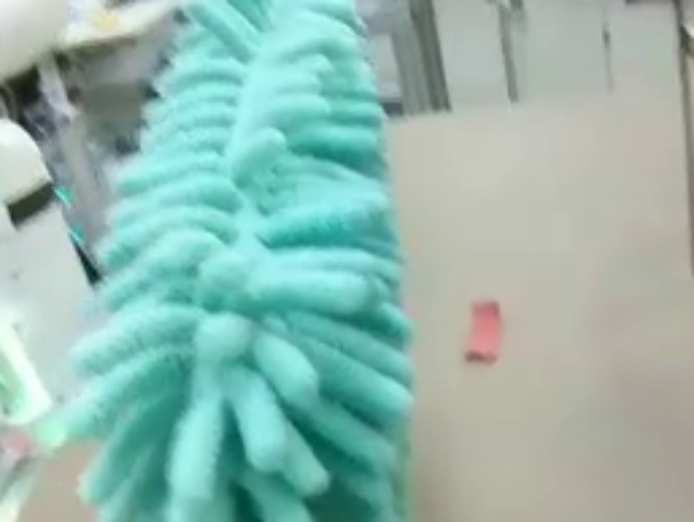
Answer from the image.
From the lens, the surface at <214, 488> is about 15.6 centimetres away.
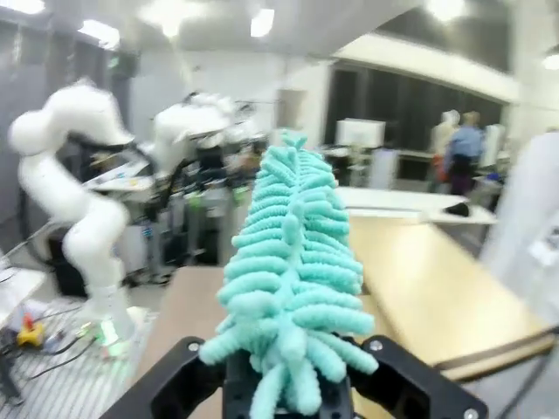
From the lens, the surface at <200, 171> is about 65.6 centimetres away.
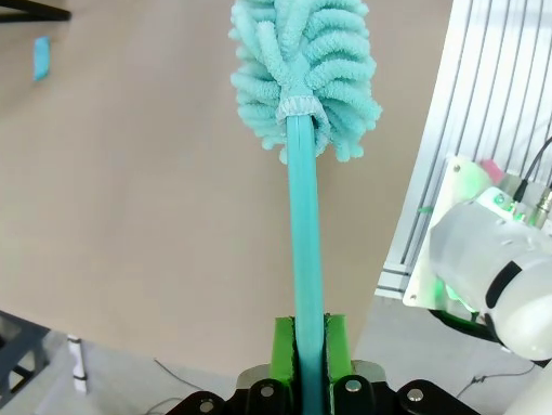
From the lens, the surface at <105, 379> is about 158.4 centimetres away.
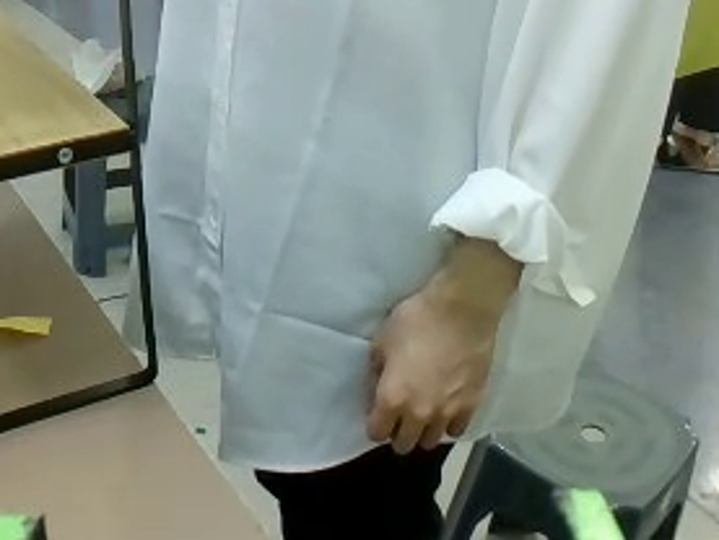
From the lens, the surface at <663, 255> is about 241.2 centimetres away.
